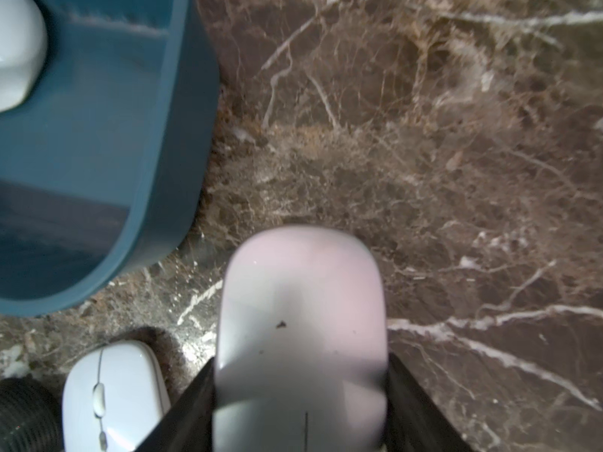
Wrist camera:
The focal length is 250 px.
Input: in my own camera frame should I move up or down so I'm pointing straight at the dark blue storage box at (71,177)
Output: up
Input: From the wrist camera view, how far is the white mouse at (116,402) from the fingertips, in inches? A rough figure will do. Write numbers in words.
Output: four inches
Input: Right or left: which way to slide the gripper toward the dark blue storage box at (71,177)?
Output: left
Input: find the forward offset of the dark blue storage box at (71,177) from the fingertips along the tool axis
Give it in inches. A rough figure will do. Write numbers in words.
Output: four inches
